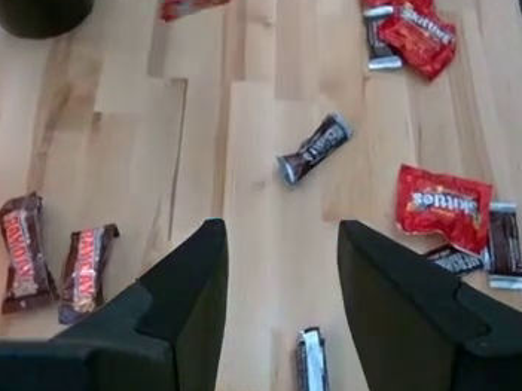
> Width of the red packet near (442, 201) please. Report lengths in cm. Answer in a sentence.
The span of the red packet near (442, 201) from edge to edge is 8.1 centimetres.
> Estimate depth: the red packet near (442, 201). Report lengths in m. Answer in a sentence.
From the viewpoint of this photo, the red packet near (442, 201) is 0.419 metres away.
